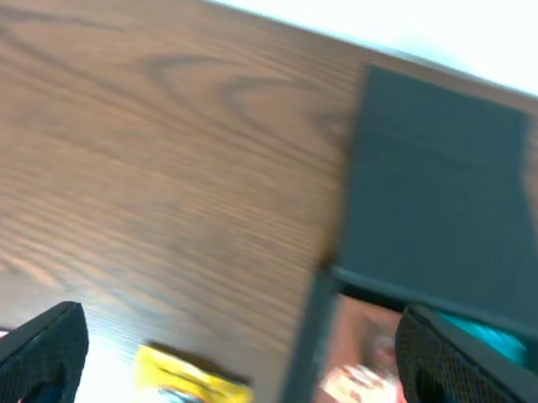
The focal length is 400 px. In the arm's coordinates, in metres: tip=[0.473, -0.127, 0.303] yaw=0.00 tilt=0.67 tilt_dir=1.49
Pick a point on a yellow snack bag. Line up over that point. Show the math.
Yellow snack bag: at (171, 382)
Spot straight below the gripper: (217, 283)
Offset right in the image ≈ -0.041 m
Offset up in the image ≈ -0.089 m
Image right, in the arm's axes = (cos(yaw), sin(yaw)) = (cos(0.00), sin(0.00)) = (1.000, 0.000)
Image up, in the arm's axes = (-sin(yaw), cos(yaw)) = (0.000, 1.000)
Move = offset right · image right + offset up · image up = -0.041 · (1.000, 0.000) + (-0.089) · (0.000, 1.000) = (-0.041, -0.089) m
New position = tip + move = (0.473, -0.127) + (-0.041, -0.089) = (0.432, -0.216) m
Length of the move = √((-0.041)² + (-0.089)²) = 0.098 m
Already lined up (within 0.02 m)? 0.098 ≥ 0.02, so no
